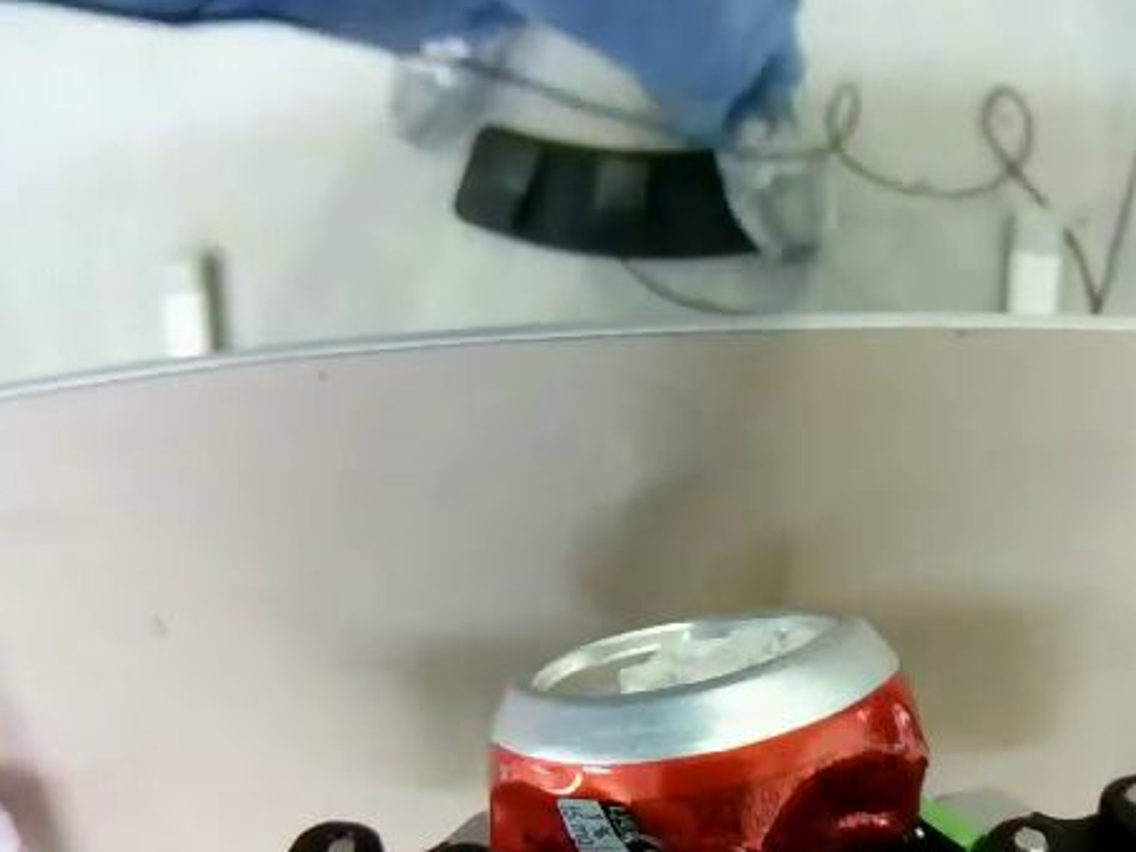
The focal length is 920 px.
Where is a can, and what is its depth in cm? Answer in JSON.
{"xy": [704, 780], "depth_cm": 9.3}
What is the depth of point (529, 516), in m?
0.14
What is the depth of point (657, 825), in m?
0.09
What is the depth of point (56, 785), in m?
0.17
